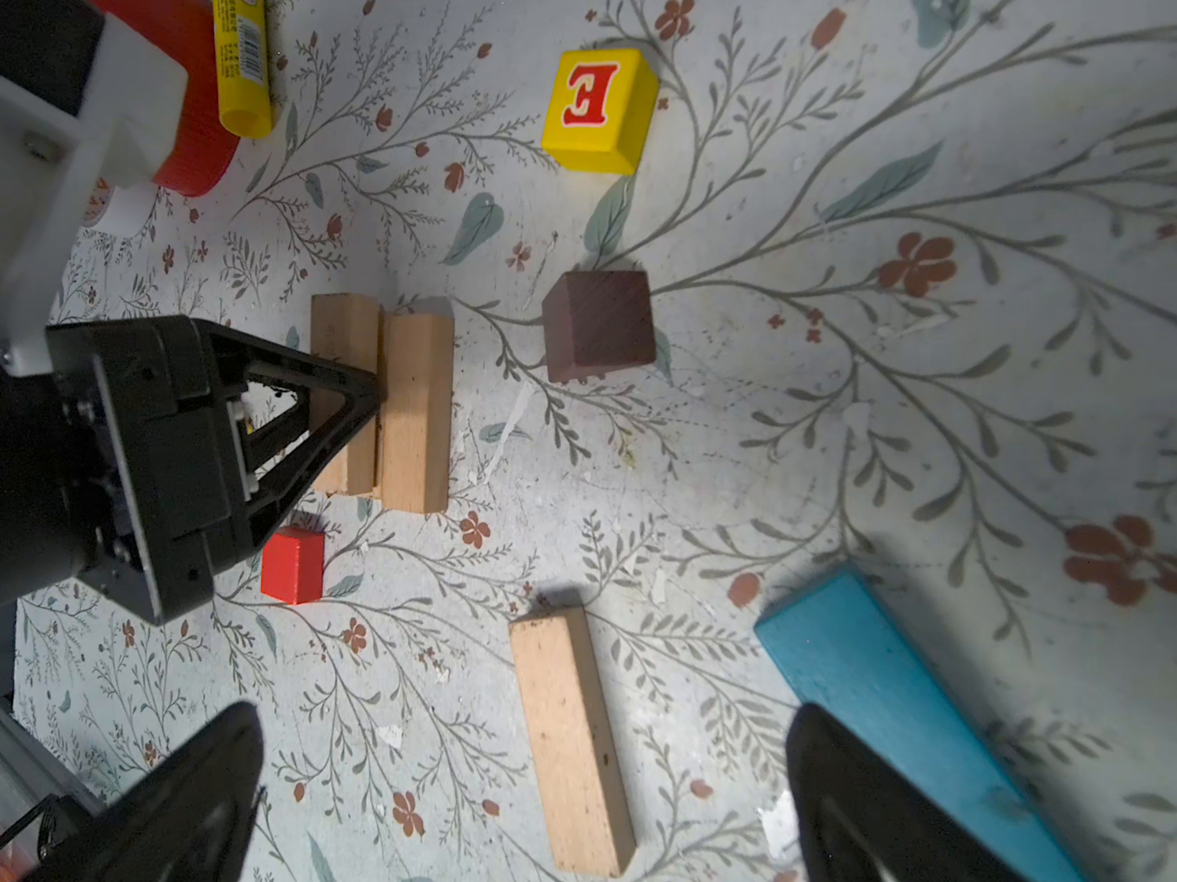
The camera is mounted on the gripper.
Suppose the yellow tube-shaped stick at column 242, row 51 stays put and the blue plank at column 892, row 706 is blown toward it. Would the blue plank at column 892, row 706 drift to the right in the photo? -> No
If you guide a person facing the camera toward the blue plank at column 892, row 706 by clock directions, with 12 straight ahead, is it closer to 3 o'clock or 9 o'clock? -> 9 o'clock
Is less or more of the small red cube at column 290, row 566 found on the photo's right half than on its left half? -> Less
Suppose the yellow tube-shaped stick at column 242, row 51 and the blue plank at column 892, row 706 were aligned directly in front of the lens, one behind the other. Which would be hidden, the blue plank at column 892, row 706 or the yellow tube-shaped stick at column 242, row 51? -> The yellow tube-shaped stick
